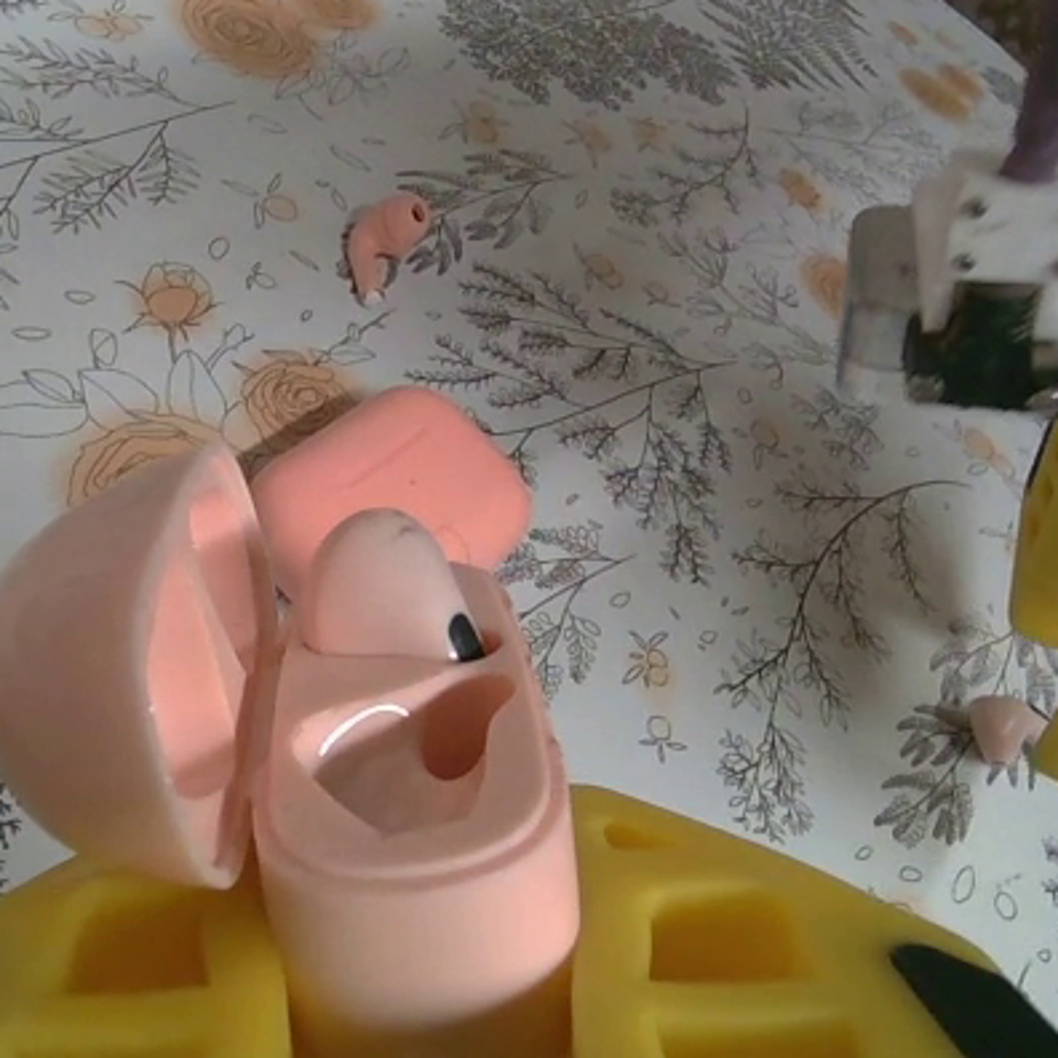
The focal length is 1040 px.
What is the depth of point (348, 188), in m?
0.29
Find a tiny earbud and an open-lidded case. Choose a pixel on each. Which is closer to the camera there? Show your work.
Tiny earbud: pixel (383, 594), depth ≈ 8.2 cm
Open-lidded case: pixel (169, 728), depth ≈ 5.9 cm
Depths: 5.9 < 8.2
Closer: open-lidded case
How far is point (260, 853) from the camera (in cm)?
6.2
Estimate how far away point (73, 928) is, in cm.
6.6
